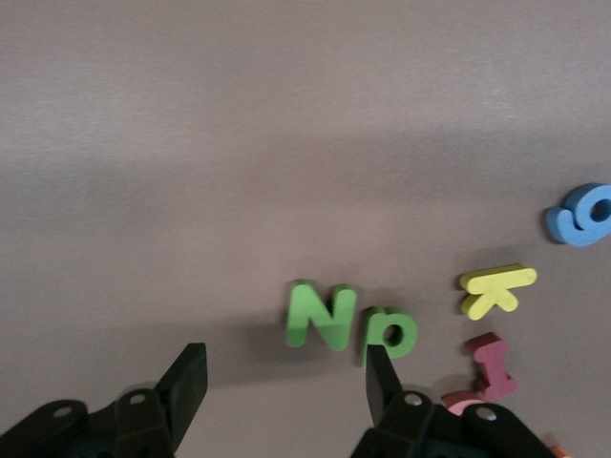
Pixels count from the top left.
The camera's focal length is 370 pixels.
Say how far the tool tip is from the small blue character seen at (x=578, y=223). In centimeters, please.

15.1 cm

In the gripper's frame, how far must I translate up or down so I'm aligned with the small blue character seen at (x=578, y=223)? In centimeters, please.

up 6.6 cm

